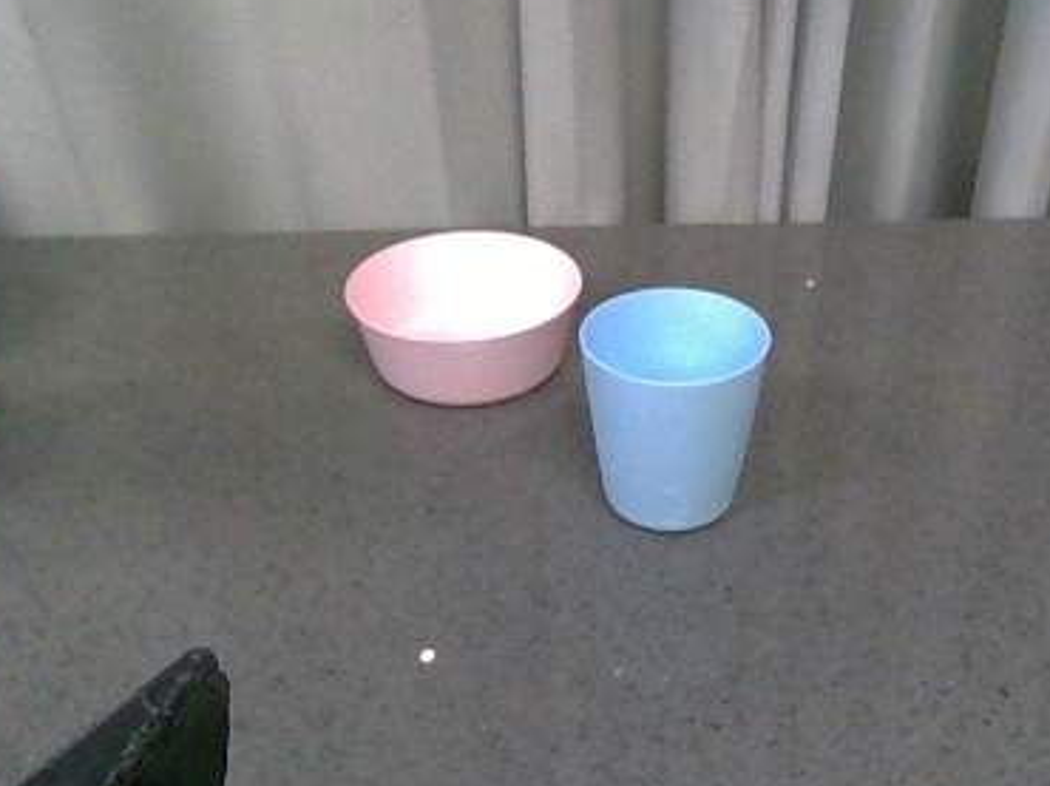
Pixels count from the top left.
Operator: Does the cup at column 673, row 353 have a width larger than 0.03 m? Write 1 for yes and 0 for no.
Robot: 1
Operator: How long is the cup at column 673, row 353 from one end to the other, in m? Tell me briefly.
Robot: Roughly 0.104 m at its longest.
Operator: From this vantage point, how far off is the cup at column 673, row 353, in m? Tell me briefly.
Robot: Somewhere near 0.493 m.
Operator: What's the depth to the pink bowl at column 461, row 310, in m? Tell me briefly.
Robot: Depth: 0.624 m.
